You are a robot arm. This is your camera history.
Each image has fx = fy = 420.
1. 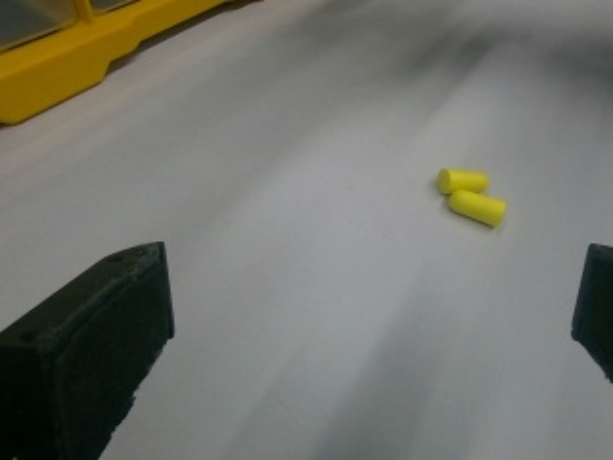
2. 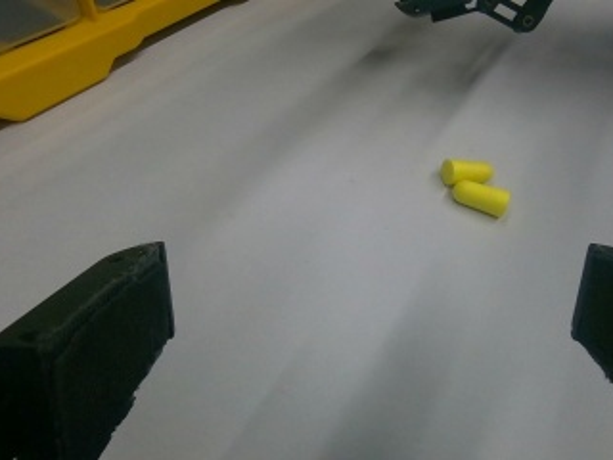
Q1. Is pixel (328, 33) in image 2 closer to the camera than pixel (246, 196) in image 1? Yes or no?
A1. no

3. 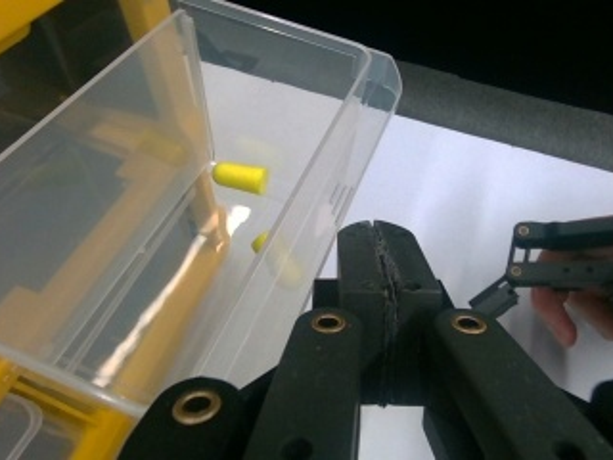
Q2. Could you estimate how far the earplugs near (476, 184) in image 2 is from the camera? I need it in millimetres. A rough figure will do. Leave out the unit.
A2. 187

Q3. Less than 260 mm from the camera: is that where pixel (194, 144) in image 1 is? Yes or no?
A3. yes

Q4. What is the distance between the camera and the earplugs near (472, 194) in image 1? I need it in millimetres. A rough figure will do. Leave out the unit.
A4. 188

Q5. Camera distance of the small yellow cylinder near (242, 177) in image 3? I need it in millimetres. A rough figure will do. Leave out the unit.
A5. 186

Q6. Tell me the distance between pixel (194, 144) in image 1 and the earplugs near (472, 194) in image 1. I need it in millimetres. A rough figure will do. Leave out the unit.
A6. 136

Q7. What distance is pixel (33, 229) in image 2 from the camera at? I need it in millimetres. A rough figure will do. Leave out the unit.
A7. 172

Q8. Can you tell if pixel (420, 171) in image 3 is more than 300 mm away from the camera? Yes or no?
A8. yes

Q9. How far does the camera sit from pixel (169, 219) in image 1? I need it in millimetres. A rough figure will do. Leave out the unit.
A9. 179

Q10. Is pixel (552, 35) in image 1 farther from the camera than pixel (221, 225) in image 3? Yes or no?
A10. yes

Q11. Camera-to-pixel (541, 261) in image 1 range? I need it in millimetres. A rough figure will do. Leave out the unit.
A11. 182

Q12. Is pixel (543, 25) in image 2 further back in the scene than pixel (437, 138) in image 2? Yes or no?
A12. yes

